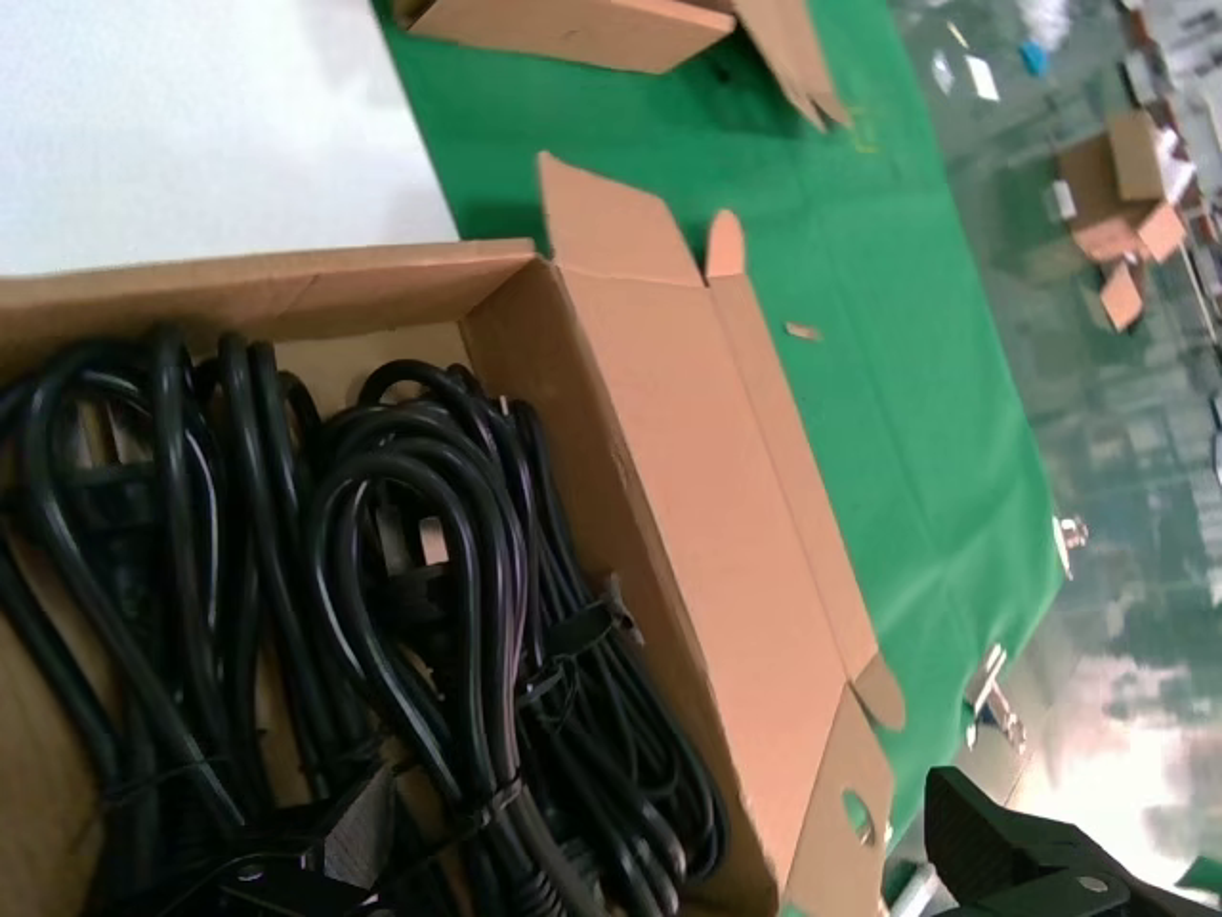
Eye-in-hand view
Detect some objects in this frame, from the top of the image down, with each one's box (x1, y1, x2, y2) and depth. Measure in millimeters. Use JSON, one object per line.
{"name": "white paper sheet", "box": [0, 0, 456, 275], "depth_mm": 216}
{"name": "blue plastic object", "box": [1020, 40, 1050, 76], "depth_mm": 3637}
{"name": "white paper sheet", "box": [966, 55, 999, 101], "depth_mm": 3162}
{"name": "open cardboard box", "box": [1056, 111, 1186, 315], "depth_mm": 3322}
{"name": "open cardboard box", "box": [0, 157, 903, 917], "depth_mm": 299}
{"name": "metal clamp", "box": [964, 644, 1027, 755], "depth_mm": 534}

